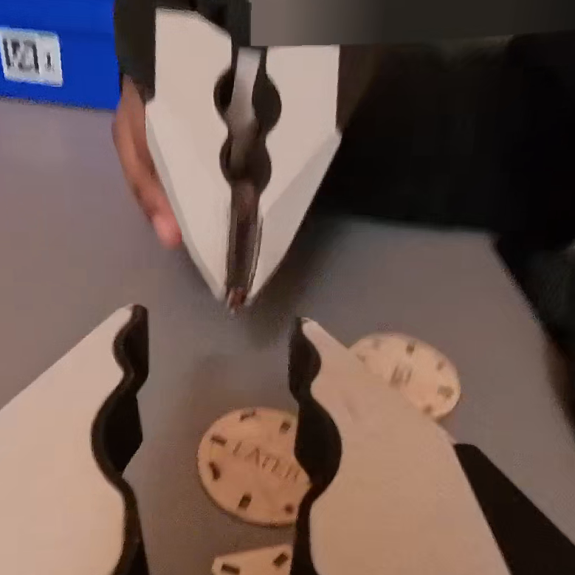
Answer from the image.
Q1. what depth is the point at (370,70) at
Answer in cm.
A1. 21.4 centimetres

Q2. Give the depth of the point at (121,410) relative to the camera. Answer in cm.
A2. 9.8 centimetres

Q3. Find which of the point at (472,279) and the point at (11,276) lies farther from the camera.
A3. the point at (472,279)

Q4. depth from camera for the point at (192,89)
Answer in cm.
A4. 19.1 centimetres

